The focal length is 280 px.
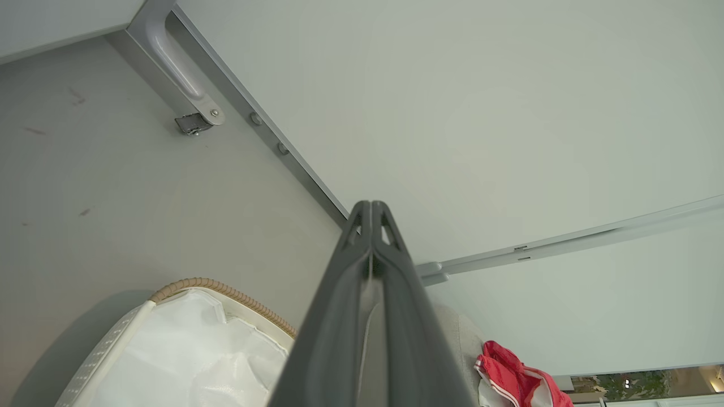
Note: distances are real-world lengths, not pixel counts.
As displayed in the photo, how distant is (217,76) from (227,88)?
35mm

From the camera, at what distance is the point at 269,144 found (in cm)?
75.0

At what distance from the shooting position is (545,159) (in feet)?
1.97

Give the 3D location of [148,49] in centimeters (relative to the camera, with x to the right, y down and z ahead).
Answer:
(-36.2, -24.5, 44.7)

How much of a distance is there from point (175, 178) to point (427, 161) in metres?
0.53

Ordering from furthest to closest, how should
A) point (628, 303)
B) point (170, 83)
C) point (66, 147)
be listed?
point (628, 303)
point (170, 83)
point (66, 147)

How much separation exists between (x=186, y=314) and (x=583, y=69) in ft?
2.43

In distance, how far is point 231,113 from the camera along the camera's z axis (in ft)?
2.21

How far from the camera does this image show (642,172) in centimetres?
57.5

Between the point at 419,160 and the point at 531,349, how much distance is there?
39.71 inches

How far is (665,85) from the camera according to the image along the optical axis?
46.1 cm

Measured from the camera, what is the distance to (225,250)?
0.54m

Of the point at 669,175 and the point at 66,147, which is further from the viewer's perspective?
the point at 669,175

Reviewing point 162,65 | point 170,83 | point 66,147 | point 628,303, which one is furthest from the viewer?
point 628,303

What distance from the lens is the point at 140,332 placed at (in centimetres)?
32.6

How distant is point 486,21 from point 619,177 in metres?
0.47

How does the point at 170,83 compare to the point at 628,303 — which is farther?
the point at 628,303

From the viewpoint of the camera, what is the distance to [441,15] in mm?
468

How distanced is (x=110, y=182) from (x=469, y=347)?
72.5 cm

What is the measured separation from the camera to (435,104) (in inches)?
22.42

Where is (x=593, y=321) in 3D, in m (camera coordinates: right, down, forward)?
(0.805, 0.447, 0.922)

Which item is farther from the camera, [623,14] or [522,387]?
[522,387]

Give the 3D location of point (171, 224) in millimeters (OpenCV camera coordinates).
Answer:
(-335, 53, 473)
